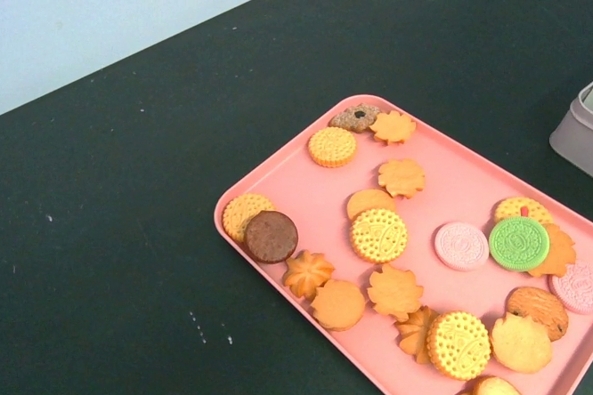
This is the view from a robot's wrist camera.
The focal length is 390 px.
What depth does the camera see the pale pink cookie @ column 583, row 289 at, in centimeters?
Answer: It's roughly 29.5 centimeters from the lens.
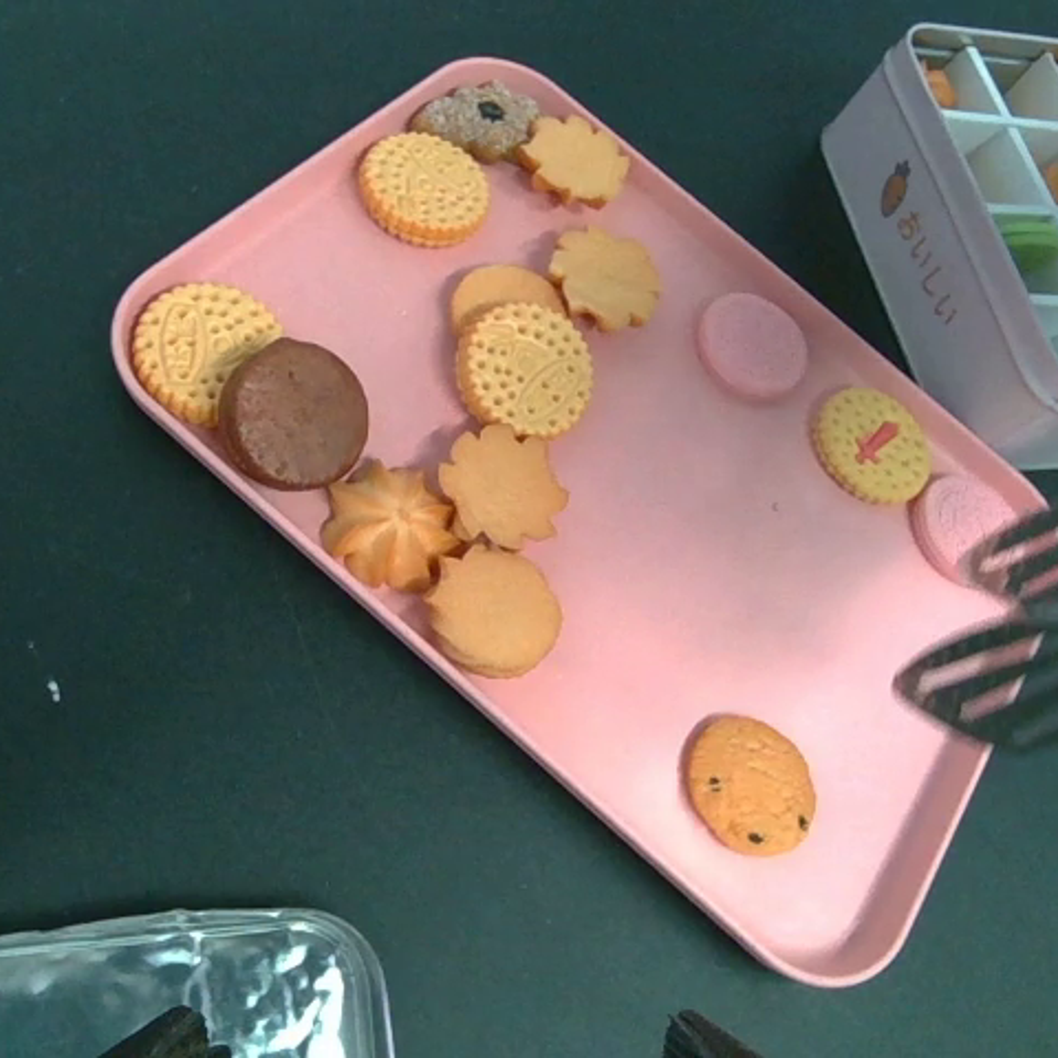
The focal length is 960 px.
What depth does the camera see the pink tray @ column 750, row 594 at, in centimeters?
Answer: It's roughly 32.5 centimeters from the lens.
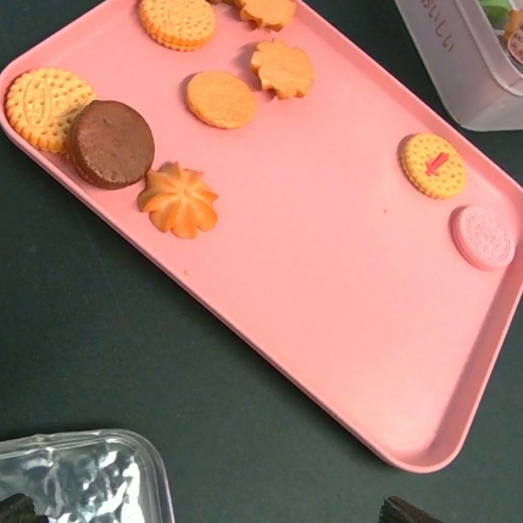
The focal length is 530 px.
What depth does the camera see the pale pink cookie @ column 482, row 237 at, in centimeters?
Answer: It's roughly 33.8 centimeters from the lens.
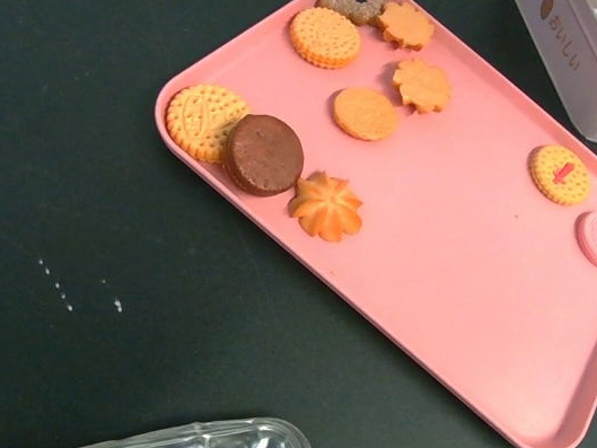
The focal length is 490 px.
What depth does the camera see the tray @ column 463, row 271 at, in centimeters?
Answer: It's roughly 30.1 centimeters from the lens.
